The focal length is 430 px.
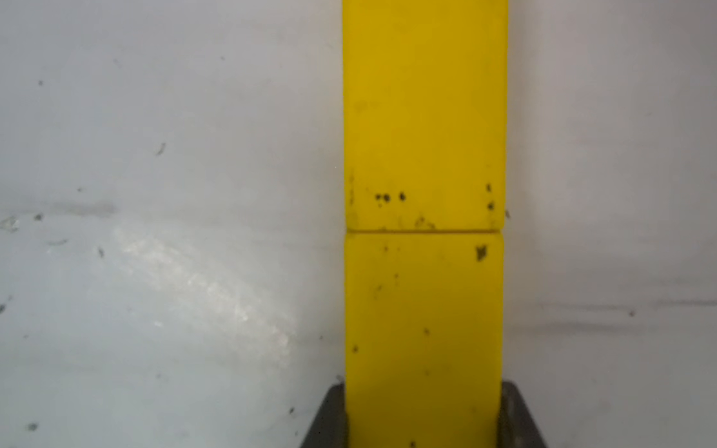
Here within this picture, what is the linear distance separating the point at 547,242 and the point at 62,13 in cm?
11.1

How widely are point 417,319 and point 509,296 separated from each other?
26 millimetres

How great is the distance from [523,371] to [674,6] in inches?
3.20

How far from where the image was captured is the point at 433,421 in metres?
0.09

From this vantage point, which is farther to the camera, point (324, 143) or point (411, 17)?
point (324, 143)

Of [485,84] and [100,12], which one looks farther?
[100,12]

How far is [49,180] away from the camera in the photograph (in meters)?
0.10

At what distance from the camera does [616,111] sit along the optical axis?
8.4cm

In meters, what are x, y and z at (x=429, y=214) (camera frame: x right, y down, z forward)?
(0.013, -0.002, 0.078)

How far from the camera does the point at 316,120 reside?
9.3 centimetres

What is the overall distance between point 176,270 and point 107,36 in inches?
1.88

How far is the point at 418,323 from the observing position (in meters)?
0.08

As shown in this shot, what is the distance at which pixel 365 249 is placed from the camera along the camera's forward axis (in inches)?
3.19

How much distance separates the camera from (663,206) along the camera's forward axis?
0.09 metres

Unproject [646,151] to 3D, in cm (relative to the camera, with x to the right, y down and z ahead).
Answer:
(6.3, -1.4, 8.5)

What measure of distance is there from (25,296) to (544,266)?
0.11 m

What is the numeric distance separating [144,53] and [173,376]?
0.07 m

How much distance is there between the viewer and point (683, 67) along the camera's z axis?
81 millimetres

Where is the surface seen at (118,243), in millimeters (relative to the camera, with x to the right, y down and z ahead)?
(-50, 3, 102)

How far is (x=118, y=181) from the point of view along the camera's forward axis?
100 millimetres

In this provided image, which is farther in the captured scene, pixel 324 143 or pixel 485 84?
pixel 324 143
